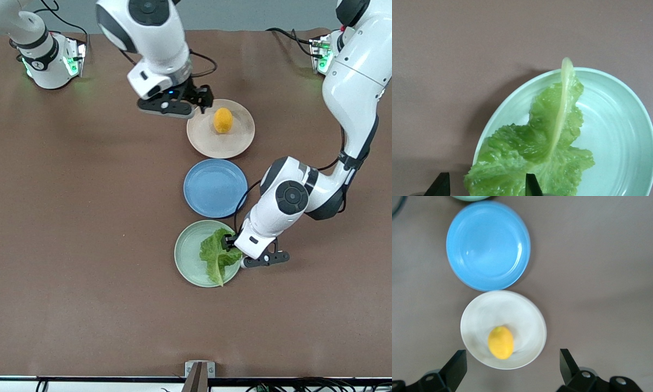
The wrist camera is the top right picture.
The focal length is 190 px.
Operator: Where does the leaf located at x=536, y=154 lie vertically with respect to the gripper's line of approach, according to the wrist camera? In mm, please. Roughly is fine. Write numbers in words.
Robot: up twenty-seven millimetres
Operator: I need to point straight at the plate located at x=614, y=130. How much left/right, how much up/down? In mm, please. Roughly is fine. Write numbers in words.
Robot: right one hundred thirty-eight millimetres, up forty-four millimetres
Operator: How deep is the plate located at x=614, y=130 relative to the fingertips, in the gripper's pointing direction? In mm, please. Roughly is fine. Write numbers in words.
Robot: forty-seven millimetres
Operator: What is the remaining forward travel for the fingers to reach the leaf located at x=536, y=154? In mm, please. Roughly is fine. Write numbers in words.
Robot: twelve millimetres
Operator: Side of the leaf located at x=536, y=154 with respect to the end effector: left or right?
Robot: right
